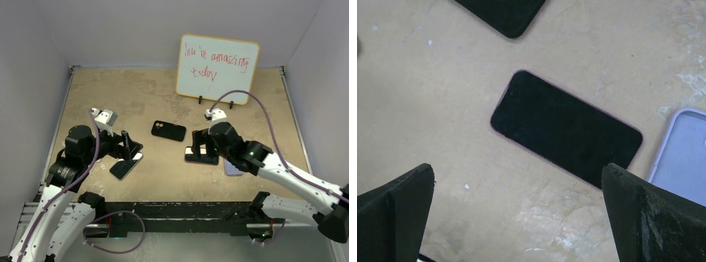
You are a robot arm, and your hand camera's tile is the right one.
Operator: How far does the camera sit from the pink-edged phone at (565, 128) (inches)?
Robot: 11.3
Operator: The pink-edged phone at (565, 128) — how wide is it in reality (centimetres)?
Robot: 7.0
